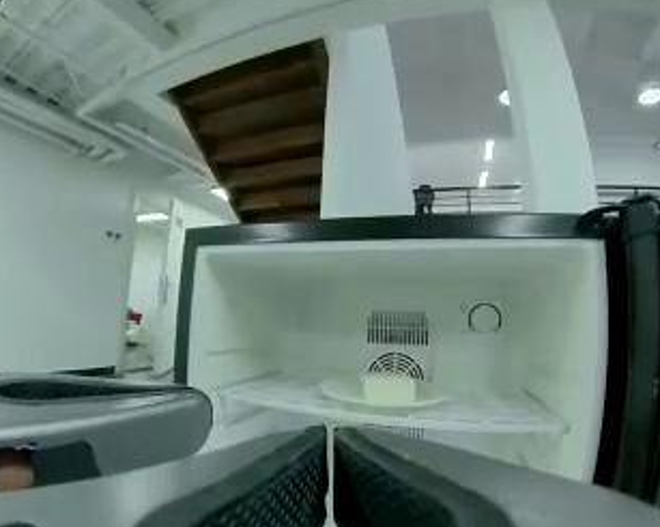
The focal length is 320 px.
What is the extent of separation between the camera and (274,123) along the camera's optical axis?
2.896 metres

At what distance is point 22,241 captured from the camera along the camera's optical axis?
8.363 ft

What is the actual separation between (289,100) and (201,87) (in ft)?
2.672

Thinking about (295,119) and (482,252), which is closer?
(482,252)

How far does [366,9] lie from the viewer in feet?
5.885

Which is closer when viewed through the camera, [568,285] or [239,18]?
[568,285]

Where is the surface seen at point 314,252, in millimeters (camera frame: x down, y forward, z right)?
(-13, 395, -18)

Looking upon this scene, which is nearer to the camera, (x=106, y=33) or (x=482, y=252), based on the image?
(x=482, y=252)

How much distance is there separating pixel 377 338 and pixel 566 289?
0.287m

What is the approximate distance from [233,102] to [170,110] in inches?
23.15

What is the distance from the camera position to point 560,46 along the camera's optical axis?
50.73 inches

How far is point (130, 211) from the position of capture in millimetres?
3698

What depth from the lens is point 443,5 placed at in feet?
5.572

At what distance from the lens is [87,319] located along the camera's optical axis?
10.588ft

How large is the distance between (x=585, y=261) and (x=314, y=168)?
9.771 feet

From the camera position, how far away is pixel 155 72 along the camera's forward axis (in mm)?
2207

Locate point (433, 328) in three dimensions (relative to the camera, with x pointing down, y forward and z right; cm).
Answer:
(10.1, 49.5, 16.2)

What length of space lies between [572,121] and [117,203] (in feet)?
14.273

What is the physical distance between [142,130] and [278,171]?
1565 mm

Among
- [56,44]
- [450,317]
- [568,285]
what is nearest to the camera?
[568,285]

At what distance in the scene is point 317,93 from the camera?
258.6 cm

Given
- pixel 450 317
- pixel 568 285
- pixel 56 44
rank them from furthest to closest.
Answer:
pixel 56 44 → pixel 450 317 → pixel 568 285

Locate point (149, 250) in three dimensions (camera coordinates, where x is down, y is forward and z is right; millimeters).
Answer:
(-178, 4019, -2405)
